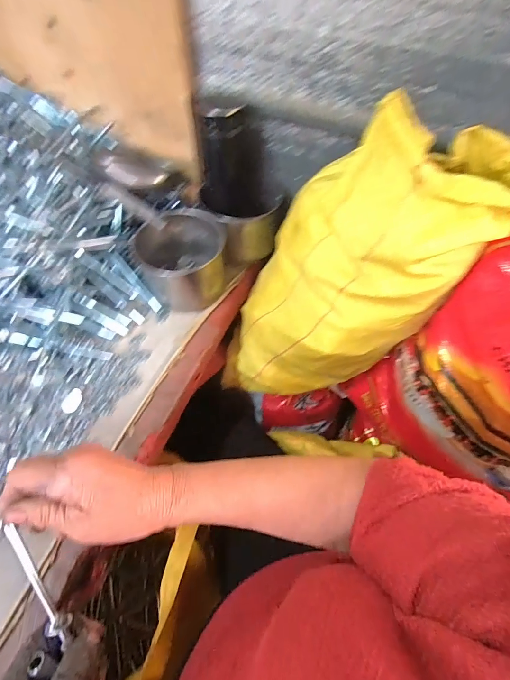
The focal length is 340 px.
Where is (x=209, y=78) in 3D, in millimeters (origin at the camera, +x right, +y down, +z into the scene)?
(-66, -381, 503)

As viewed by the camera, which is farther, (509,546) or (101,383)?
(101,383)

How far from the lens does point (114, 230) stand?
21.67 inches

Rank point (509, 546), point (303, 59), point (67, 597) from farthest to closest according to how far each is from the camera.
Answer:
point (303, 59) > point (67, 597) > point (509, 546)

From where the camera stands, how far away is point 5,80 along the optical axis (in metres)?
0.58

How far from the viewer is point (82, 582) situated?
0.37 m

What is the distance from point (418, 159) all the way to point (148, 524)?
0.41 metres

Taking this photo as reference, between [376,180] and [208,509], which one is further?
[376,180]

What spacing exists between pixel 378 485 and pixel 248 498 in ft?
0.37

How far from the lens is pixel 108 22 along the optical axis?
47.5cm

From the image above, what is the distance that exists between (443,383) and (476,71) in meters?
0.37

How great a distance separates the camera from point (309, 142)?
524 mm

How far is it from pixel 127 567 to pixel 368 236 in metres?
0.69

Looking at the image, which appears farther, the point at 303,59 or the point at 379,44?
the point at 303,59

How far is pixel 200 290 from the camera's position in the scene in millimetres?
535

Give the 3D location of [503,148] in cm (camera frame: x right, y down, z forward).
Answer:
(29.8, -23.0, 41.4)

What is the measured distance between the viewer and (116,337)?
0.52 m

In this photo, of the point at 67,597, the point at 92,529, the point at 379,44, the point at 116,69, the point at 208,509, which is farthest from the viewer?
the point at 116,69

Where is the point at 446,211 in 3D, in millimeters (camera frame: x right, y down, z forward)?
(198, -133, 357)

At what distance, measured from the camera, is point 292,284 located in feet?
1.63

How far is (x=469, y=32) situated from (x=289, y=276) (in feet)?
1.07

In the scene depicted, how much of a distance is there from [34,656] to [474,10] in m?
0.69

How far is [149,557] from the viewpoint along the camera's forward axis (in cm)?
63.1
